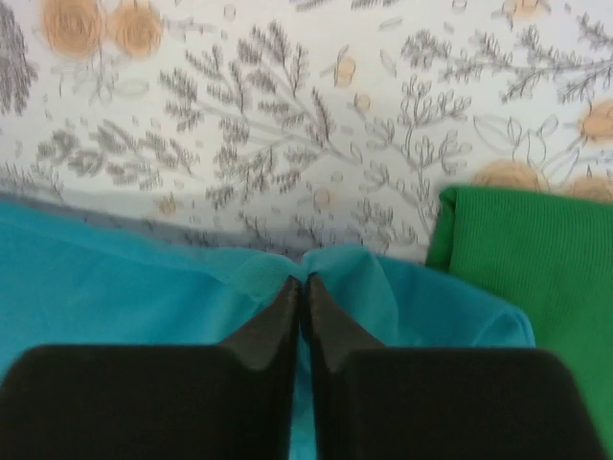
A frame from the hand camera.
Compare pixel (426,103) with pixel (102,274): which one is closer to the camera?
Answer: pixel (426,103)
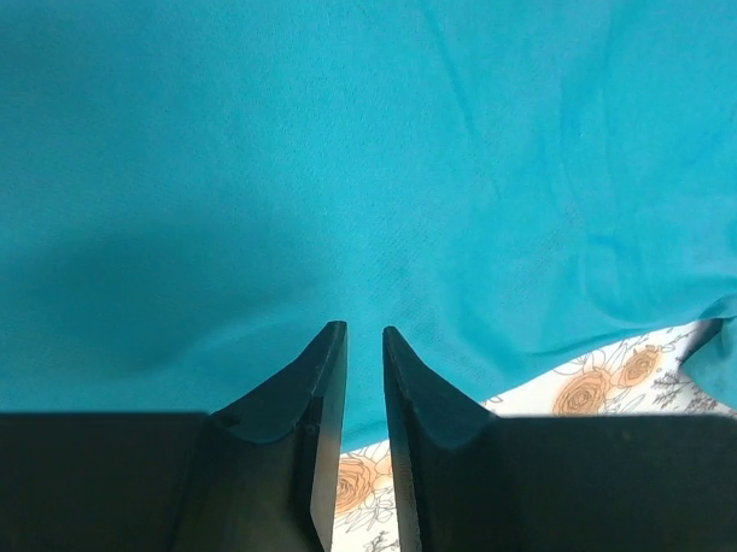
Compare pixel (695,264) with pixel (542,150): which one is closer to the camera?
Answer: pixel (542,150)
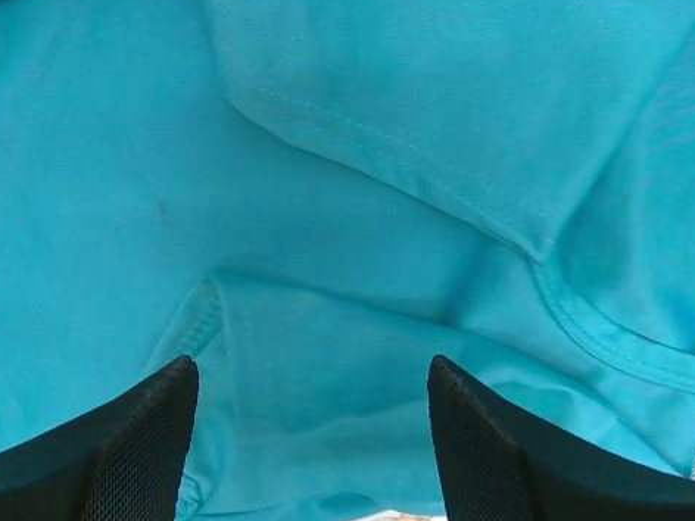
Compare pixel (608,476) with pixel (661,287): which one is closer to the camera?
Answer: pixel (608,476)
